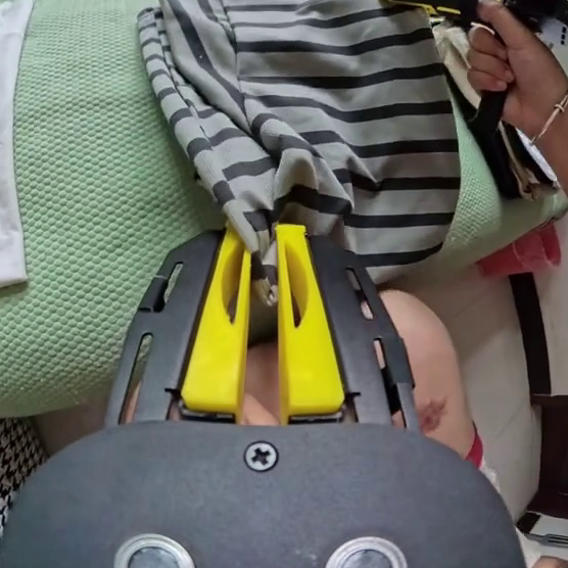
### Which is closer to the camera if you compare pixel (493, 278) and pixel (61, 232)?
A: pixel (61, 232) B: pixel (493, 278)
A

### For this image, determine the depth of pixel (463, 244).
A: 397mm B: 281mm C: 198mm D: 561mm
A

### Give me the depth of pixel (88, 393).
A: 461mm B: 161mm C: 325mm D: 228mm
D

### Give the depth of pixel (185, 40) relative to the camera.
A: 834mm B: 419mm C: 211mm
C

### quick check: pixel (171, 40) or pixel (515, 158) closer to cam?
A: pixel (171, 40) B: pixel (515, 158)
A

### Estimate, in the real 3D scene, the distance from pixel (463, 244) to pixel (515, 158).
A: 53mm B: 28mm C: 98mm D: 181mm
D

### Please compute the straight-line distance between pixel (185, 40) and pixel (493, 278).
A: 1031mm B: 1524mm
B

